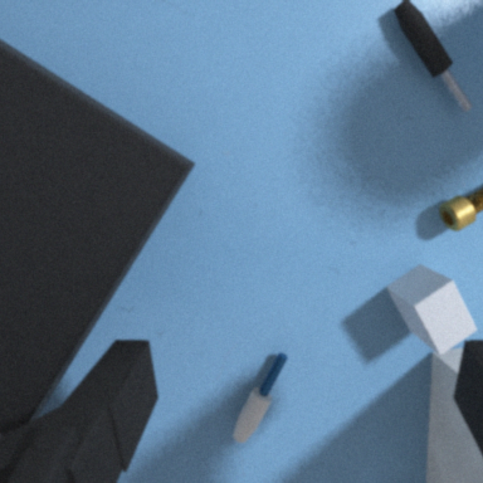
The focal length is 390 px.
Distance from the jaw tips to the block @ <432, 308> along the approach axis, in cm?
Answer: The block @ <432, 308> lies ahead of the gripper tips, along the gripper axis, by 3.5 cm.
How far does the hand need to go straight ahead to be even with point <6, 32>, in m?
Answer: The remaining forward travel before the fingers are even with point <6, 32> is 0.046 m.
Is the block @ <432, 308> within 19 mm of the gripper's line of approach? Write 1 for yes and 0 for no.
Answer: 0
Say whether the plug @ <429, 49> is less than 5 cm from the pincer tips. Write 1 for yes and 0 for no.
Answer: 0
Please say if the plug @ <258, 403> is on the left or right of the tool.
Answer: The side of the gripper that the plug @ <258, 403> is on is the left.
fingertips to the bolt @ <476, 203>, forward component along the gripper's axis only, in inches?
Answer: Ignoring sideways offset, the bolt @ <476, 203> is ahead of the fingertips along the approach axis by 2.3 in.
